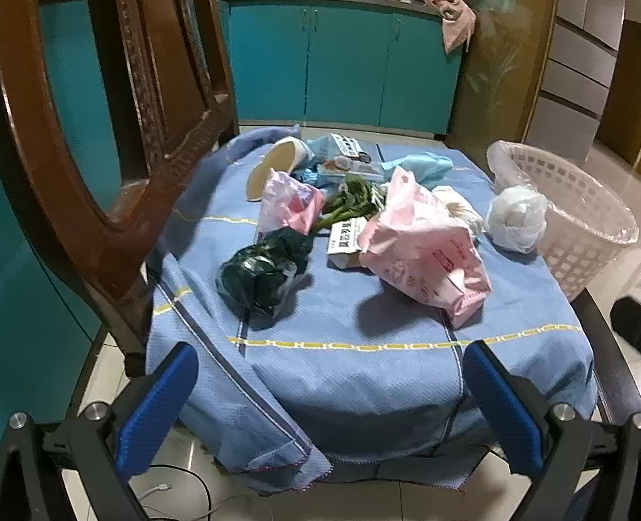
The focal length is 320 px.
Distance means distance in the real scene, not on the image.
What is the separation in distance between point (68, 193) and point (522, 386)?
215mm

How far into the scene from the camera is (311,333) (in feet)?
0.794

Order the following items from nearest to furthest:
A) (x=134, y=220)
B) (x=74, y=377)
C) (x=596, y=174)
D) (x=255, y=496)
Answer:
(x=134, y=220) < (x=255, y=496) < (x=74, y=377) < (x=596, y=174)

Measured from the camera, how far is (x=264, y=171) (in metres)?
0.351

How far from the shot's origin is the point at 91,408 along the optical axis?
63 millimetres

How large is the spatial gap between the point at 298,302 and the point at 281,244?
0.167ft

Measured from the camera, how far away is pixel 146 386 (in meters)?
0.079

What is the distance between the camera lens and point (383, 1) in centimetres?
122.7

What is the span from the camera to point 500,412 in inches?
3.03

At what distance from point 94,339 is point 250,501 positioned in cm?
51.5

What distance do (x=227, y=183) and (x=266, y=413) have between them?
0.304m

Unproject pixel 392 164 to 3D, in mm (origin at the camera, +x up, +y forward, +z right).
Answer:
(112, 359, 84)

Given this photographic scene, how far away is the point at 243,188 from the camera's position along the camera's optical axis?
398 millimetres

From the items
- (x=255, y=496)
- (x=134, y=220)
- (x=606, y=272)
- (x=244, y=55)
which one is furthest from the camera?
(x=244, y=55)

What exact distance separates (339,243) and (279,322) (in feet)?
0.308

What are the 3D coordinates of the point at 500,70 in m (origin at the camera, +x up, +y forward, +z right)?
(0.852, 1.094, 0.803)

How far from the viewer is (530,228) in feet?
0.940

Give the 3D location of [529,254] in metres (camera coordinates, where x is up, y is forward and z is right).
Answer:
(0.006, 0.320, 0.243)

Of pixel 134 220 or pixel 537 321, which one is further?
pixel 537 321

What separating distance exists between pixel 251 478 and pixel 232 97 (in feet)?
1.616

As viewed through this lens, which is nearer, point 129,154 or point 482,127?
point 129,154

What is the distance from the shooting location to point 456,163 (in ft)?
1.590

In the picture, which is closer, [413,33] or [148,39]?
[148,39]
